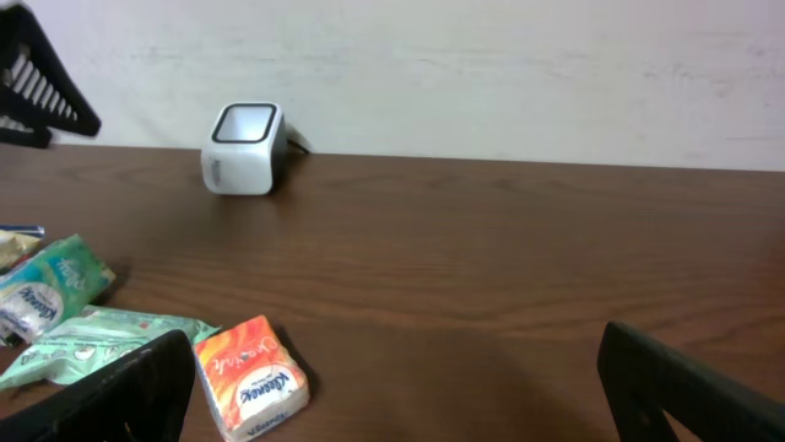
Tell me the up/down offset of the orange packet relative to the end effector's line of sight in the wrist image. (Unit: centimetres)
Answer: down: 11.7 cm
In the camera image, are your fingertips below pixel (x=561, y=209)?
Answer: yes
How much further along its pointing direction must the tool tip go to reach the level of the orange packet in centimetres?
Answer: 10.4 cm
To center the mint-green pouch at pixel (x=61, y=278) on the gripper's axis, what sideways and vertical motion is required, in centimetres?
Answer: left: 25.5 cm, down: 9.7 cm
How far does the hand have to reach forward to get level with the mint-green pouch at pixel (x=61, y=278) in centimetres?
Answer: 18.6 cm
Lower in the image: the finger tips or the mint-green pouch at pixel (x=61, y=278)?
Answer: the finger tips
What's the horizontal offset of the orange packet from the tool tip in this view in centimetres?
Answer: left: 8.1 cm
